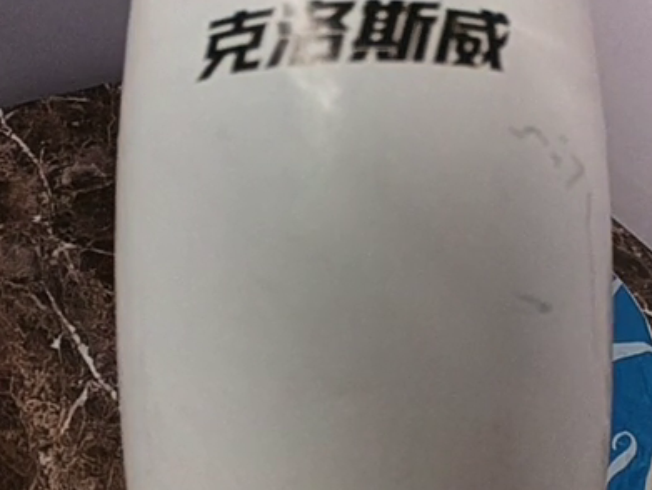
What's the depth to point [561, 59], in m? approximately 0.059 m
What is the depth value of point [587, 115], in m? approximately 0.061 m
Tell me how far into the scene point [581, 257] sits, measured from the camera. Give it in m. approximately 0.059 m
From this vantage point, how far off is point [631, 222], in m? approximately 0.570 m
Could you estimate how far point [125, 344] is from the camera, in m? approximately 0.064 m
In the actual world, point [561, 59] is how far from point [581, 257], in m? approximately 0.023 m
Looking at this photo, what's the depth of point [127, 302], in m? approximately 0.063 m
